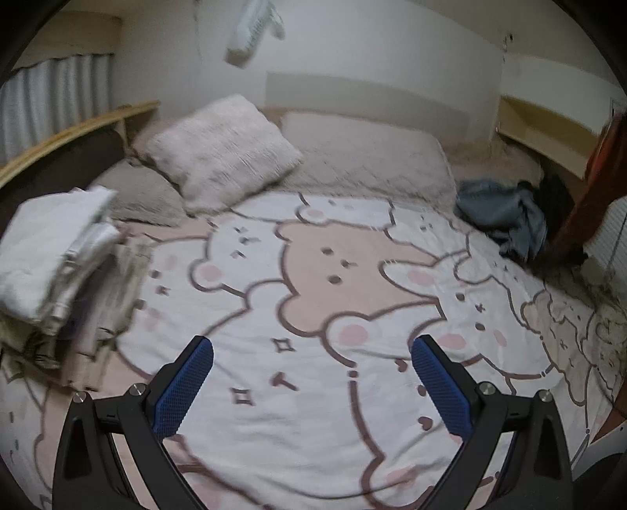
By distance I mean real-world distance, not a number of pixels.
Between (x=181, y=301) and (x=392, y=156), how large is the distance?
773mm

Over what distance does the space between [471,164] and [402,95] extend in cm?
50.8

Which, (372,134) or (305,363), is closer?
(305,363)

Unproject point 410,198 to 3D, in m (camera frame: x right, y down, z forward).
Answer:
(0.334, -0.235, 0.731)

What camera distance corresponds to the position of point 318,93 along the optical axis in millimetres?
915

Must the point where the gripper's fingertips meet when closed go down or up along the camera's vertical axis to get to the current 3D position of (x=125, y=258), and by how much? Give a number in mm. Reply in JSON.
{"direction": "up", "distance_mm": 55}

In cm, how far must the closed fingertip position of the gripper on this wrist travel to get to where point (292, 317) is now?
25.0

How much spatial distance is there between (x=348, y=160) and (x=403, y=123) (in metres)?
0.611

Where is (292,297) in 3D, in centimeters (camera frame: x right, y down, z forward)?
(-2.9, 4.8, 40.8)

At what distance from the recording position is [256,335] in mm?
346

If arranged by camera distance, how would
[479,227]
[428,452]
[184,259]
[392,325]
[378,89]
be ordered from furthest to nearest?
1. [378,89]
2. [479,227]
3. [184,259]
4. [392,325]
5. [428,452]

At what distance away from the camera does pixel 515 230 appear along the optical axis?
0.541 m

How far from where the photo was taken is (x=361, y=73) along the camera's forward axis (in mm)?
850

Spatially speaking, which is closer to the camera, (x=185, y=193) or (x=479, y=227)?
(x=185, y=193)

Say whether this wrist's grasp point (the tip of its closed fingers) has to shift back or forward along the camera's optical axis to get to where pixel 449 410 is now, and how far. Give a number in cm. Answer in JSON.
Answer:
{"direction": "back", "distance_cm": 6.2}

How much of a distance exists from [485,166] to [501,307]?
100.0 centimetres

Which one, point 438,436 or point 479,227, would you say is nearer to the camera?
point 438,436

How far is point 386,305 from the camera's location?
0.405 metres

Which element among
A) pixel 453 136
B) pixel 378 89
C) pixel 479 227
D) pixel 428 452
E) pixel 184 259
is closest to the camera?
pixel 428 452

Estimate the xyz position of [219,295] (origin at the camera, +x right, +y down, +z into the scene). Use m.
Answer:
(-0.158, 0.046, 0.399)

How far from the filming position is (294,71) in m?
0.834

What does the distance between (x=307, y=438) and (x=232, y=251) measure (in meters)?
0.388

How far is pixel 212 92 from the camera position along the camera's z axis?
84.9 centimetres

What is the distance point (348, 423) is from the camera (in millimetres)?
251

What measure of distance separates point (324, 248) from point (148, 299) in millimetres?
375

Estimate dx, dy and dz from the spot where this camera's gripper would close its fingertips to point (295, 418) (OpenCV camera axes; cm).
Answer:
(-1.8, 14.7, 12.3)

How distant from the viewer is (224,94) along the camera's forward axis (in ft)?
2.844
